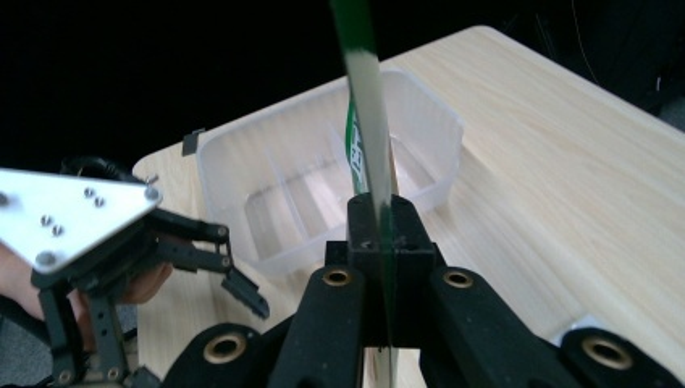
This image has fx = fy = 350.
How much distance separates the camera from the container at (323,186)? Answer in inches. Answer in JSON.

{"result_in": 16.3}

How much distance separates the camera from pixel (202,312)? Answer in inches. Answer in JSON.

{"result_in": 13.3}

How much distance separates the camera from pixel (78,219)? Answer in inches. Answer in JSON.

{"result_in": 6.9}

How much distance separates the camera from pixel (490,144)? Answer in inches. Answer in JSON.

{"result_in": 16.4}

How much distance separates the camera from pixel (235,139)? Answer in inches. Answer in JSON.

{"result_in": 14.7}

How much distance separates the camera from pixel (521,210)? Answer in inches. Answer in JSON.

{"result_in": 13.9}

